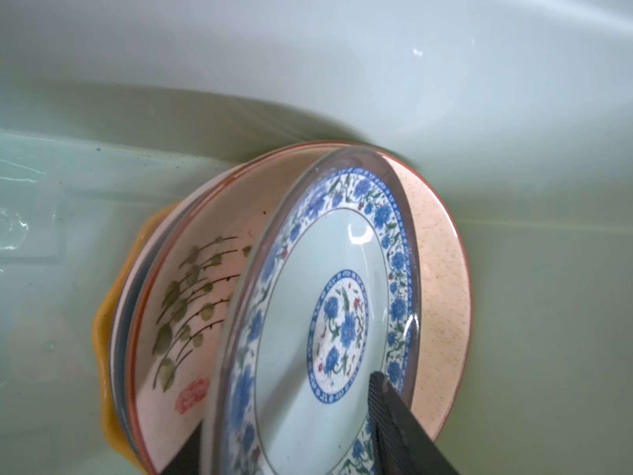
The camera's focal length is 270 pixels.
Can you tell how far the tilted blue-patterned plate @ (326, 329) is from the camera? Roughly is fine.
The camera is 0.12 metres from the tilted blue-patterned plate @ (326, 329).

From where this photo was taken, how far away is pixel (603, 43)? Roughly is fine.
I'd estimate 0.06 metres.

please estimate depth for pixel (449, 46)
Roughly is fine.
Around 0.06 metres.

what is distance of pixel (596, 37) to the camera
Roughly is fine.
Close to 0.06 metres.

I'm checking: pixel (73, 296) further than 0.098 metres from the camera?
yes

